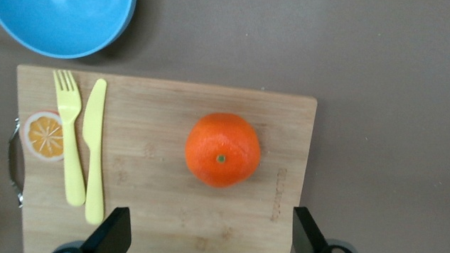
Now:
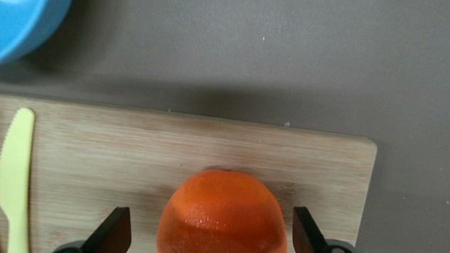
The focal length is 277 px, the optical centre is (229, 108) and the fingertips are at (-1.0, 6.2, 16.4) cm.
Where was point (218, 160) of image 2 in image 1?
[219, 109]
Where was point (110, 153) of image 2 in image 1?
[152, 107]
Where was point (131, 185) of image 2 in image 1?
[165, 127]
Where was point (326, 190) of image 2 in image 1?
[286, 128]
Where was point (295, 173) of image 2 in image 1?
[267, 117]
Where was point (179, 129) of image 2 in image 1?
[195, 91]
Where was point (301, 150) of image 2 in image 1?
[270, 103]
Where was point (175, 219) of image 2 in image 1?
[195, 137]
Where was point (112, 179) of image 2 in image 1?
[153, 123]
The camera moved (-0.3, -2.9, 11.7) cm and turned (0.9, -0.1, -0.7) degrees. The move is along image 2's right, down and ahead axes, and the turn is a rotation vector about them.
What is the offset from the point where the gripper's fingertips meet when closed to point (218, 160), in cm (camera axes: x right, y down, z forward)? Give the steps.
Same point in image 1: (219, 109)
Lens distortion: small
Corrected for the turn = (219, 109) rotated by (-0.9, 0.1, 0.7) degrees = (219, 113)
Parallax in y = 113 - 160 = -47 px
Pixels from centre = 113 - 108 = 5 px
Depth = (focal length * move down - pixels from centre * move ahead) / parallax = (277 * (-2.9) - 5 * 11.7) / (-47) = (-803.3 - 58.5) / (-47) = -861.8 / (-47) = 18.3 cm
Right of the camera = (x - centre x) * depth / focal length = (218 - 229) * 18.3 / 277 = -0.7 cm
Down from the camera = (y - centre y) * depth / focal length = (160 - 108) * 18.3 / 277 = 3.4 cm
From the fingertips = (right, down, depth) - fingertips = (-0.7, 3.4, 18.3) - (-1.0, 6.2, 16.4) = (0.3, -2.8, 1.9) cm
Between the fingers? no
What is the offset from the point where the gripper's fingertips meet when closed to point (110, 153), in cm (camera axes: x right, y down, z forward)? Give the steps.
Same point in image 1: (152, 107)
Lens distortion: small
Corrected for the turn = (152, 107) rotated by (-0.9, 0.1, 0.7) degrees = (153, 110)
Parallax in x = 153 - 110 = 43 px
Pixels from centre = 153 - 229 = -76 px
Depth = (focal length * move right - pixels from centre * move ahead) / parallax = (277 * (-0.3) - (-76) * 11.7) / 43 = (-83.1 - (-889.2)) / 43 = 806.1 / 43 = 18.7 cm
Right of the camera = (x - centre x) * depth / focal length = (110 - 229) * 18.7 / 277 = -8.0 cm
Down from the camera = (y - centre y) * depth / focal length = (153 - 108) * 18.7 / 277 = 3.0 cm
From the fingertips = (right, down, depth) - fingertips = (-8.0, 3.0, 18.7) - (-1.0, 6.2, 16.4) = (-7.0, -3.2, 2.3) cm
Between the fingers? no
